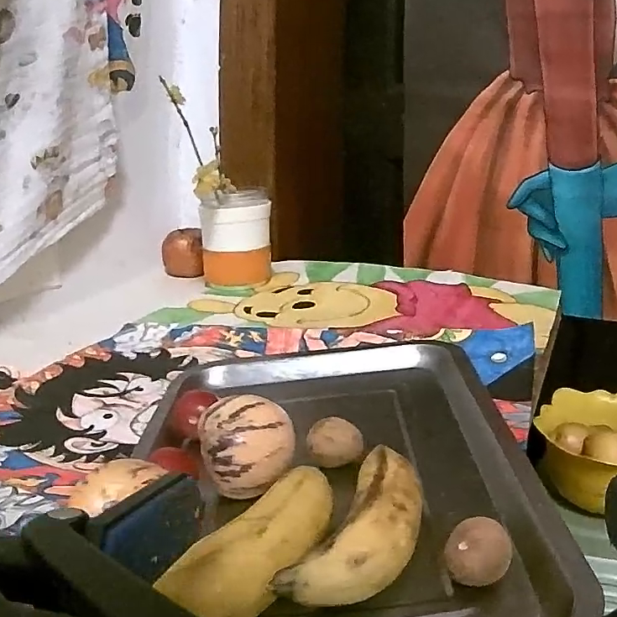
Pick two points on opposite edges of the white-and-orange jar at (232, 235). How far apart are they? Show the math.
Actual size ≈ 7.6 cm
Edge pixels: (201, 236), (269, 235)
Size in the image = sqrt((269 - 201)^2 + (236 - 235)^2) = 68 px
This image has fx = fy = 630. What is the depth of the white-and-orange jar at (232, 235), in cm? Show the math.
Distance = focal length * actual size / size in the image = 630 * 7.6 / 68 = 70.4 cm
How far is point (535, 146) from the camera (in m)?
0.830
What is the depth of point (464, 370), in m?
0.401
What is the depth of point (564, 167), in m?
0.825
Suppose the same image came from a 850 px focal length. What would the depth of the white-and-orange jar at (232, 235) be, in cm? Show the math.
Distance = focal length * actual size / size in the image = 850 * 7.6 / 68 = 95.0 cm
